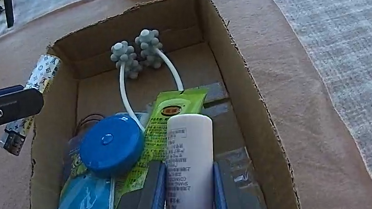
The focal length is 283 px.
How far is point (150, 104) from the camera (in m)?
0.27
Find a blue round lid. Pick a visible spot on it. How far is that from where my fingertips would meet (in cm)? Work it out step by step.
Where the fingertips would meet: at (190, 173), depth ~ 12.9 cm
Blue round lid: at (110, 144), depth ~ 19.3 cm
Forward = object depth - fingertip depth = 19.3 - 12.9 = 6.4 cm
Right of the fingertips ~ -5.6 cm
Down from the fingertips ~ -0.2 cm
Total distance = sqrt(forward**2 + right**2 + down**2) = sqrt(6.4**2 + (-5.6)**2 + (-0.2)**2) = 8.5 cm
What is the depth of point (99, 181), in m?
0.19
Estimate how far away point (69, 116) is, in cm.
26.7
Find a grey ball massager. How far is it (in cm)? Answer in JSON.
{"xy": [150, 41], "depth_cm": 25.7}
